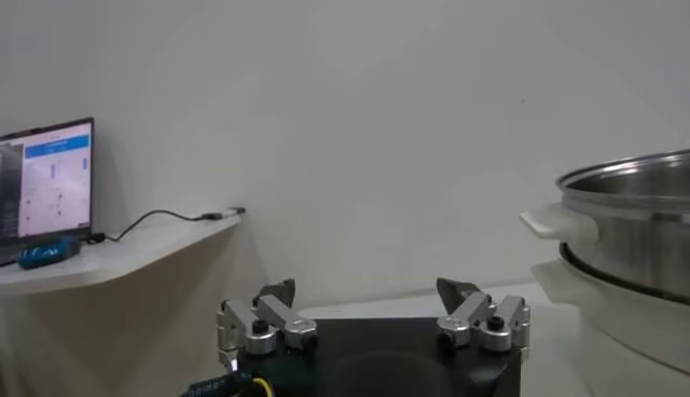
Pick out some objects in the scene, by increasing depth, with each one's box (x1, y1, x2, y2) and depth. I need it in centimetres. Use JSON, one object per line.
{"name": "white electric steamer pot", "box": [521, 151, 690, 397], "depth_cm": 26.3}
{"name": "blue computer mouse", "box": [17, 236, 81, 270], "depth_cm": 47.4}
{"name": "laptop", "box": [0, 119, 95, 265], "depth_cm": 71.3}

